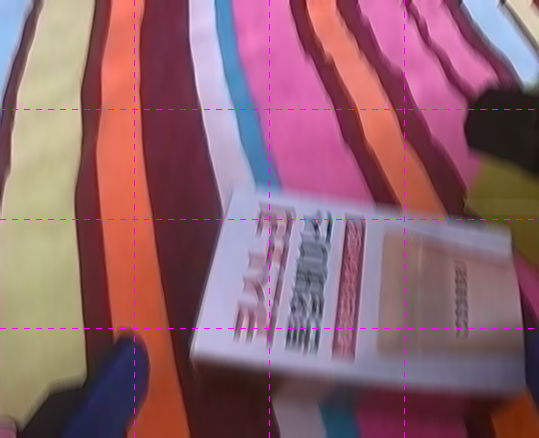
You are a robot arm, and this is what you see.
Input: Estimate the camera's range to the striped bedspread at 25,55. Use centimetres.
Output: 18.7 centimeters.
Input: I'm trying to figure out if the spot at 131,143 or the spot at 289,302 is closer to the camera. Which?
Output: The spot at 289,302.
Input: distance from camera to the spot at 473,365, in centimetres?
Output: 9.7 centimeters.
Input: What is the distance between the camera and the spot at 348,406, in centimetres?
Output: 11.4 centimeters.
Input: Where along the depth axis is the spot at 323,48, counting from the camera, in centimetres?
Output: 20.2 centimeters.
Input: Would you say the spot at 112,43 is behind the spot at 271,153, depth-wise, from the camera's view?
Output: Yes.
